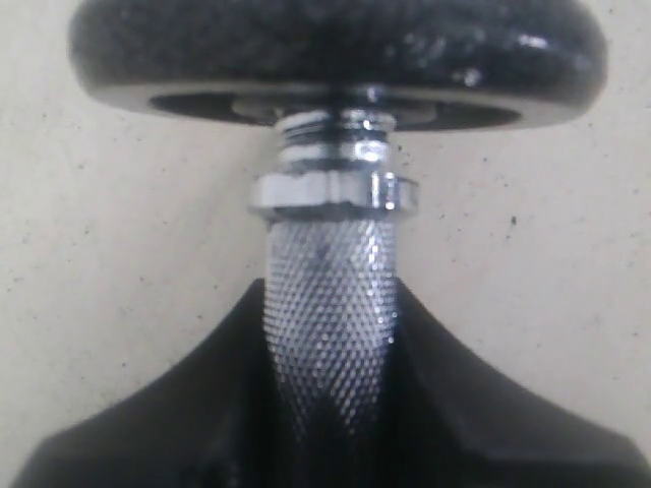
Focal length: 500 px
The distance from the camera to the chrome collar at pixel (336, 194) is 8.6 centimeters.
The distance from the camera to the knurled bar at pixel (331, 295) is 8.9 centimeters.
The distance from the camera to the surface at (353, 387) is 8.9 centimeters.
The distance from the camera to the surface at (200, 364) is 8.3 centimeters.
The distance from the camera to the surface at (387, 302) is 9.3 centimeters.
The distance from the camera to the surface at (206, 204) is 14.8 centimeters.
